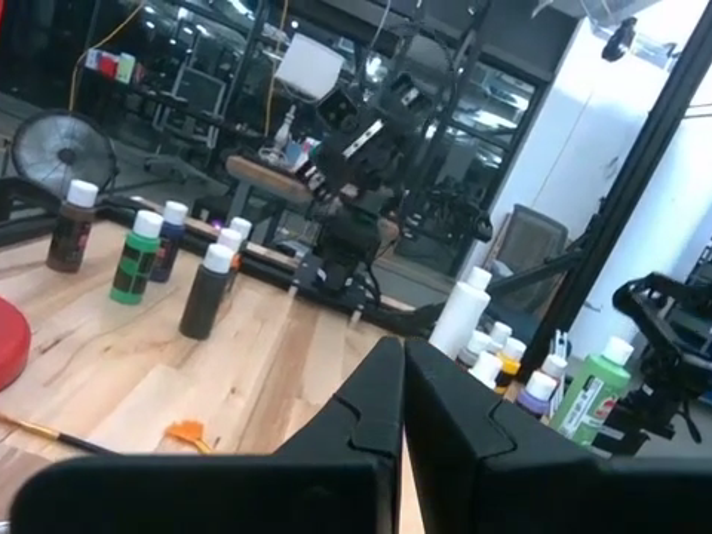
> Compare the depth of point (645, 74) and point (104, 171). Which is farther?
Point (645, 74)
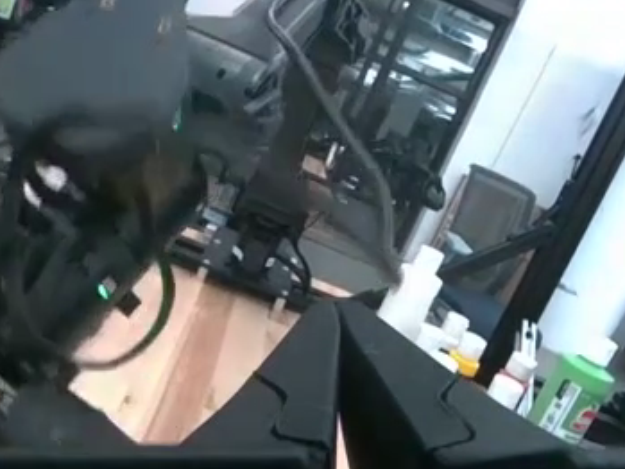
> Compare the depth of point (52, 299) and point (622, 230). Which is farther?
Point (622, 230)
